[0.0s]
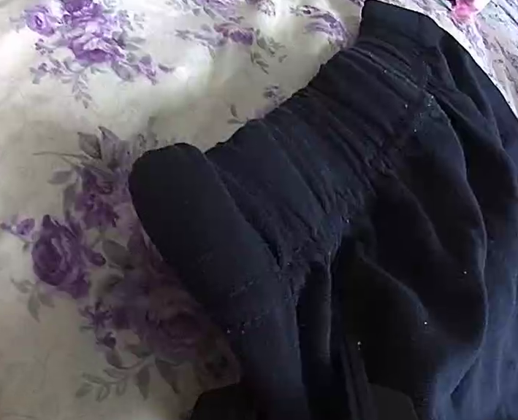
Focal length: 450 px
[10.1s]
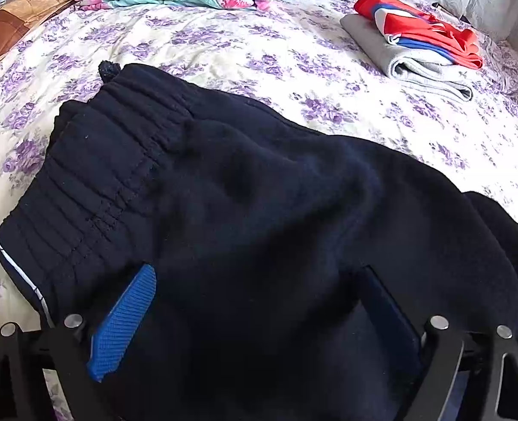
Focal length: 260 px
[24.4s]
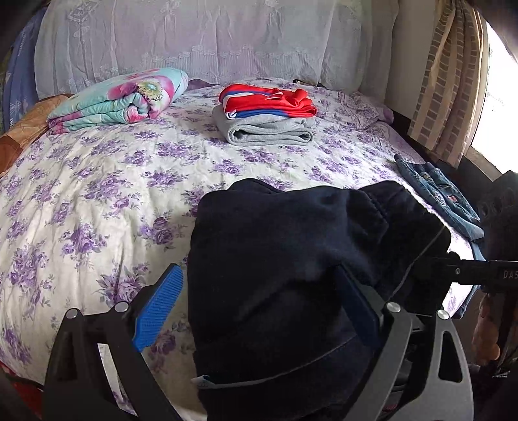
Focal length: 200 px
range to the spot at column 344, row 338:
0.09 m.
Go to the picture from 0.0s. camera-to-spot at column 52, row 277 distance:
0.10 m.
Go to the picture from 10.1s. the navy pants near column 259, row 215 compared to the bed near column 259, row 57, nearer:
The navy pants.
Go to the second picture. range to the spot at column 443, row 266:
0.12 m.
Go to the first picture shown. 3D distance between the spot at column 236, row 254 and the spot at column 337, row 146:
0.08 m.
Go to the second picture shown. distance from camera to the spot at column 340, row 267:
0.12 m.
